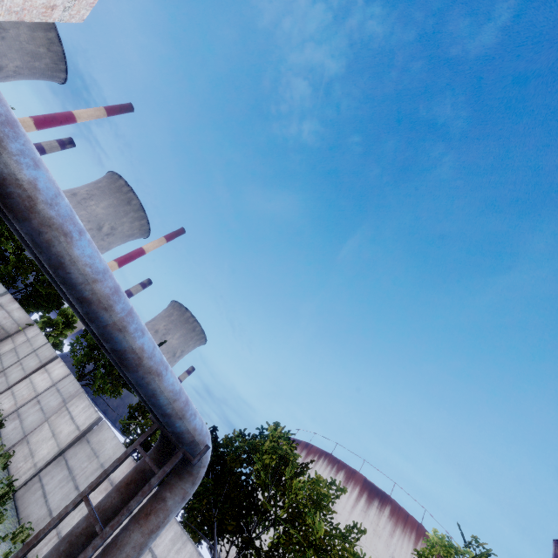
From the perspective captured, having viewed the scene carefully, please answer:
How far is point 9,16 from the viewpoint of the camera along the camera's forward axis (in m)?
10.8

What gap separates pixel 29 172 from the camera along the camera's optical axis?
2906 mm

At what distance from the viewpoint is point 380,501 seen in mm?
59656

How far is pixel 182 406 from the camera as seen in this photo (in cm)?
484

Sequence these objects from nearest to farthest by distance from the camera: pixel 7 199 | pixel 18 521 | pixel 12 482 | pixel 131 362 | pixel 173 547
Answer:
pixel 7 199 → pixel 131 362 → pixel 173 547 → pixel 18 521 → pixel 12 482

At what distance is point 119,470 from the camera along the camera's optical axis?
11.0m

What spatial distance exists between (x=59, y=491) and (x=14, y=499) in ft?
6.52

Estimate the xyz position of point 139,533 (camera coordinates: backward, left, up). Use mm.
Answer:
(-4727, 2371, -4306)

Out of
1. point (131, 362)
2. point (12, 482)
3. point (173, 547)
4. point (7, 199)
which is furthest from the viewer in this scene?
point (12, 482)

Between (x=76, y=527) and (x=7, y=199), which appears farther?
(x=76, y=527)

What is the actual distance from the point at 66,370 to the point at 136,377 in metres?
17.8

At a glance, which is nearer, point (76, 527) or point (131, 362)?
point (131, 362)

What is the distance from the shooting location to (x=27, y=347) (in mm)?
21016

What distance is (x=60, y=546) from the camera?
4785 millimetres

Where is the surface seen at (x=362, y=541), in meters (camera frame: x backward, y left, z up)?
(-54.94, -16.40, -51.76)

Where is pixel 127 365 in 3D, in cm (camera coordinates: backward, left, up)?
(-411, 223, -128)

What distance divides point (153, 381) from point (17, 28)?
105m

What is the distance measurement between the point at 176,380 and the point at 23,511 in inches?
474

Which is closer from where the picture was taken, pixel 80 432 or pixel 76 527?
pixel 76 527

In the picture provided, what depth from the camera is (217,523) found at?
1200 cm

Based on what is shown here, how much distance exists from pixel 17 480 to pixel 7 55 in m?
99.9

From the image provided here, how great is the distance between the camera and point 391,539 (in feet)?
183

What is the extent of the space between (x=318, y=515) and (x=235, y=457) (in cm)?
380
